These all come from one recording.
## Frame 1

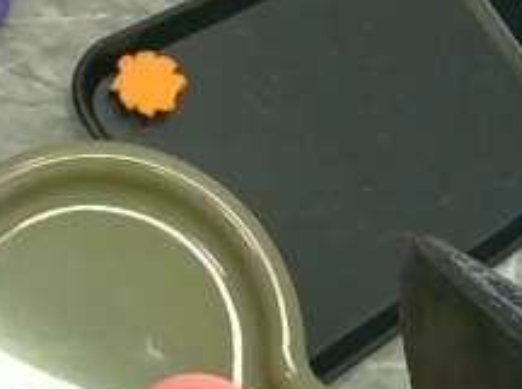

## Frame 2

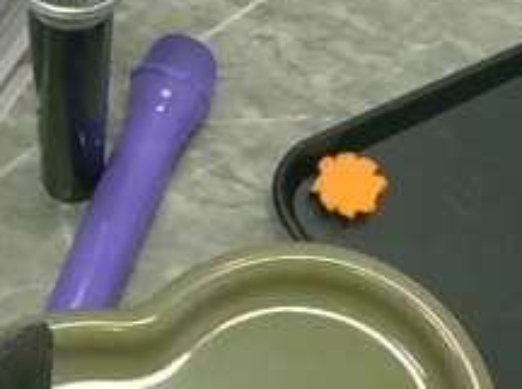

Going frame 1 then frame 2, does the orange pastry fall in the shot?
yes
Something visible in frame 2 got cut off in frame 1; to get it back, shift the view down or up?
up
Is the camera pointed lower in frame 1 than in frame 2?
yes
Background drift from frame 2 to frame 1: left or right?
left
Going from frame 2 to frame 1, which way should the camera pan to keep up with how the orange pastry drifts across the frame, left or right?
left
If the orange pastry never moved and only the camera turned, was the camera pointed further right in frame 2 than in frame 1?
no
